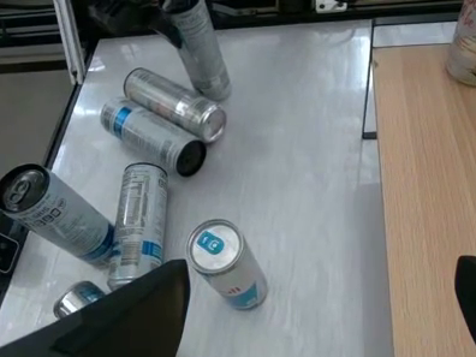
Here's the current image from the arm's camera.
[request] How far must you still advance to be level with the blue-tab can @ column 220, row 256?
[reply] 20.7 cm
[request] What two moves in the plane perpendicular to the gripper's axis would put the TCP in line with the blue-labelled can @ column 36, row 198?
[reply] left: 24.1 cm and down: 5.7 cm
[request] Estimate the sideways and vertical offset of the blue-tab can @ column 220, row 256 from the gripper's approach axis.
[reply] left: 6.6 cm and down: 9.7 cm
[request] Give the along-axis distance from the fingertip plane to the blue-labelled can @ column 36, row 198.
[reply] 24.5 cm
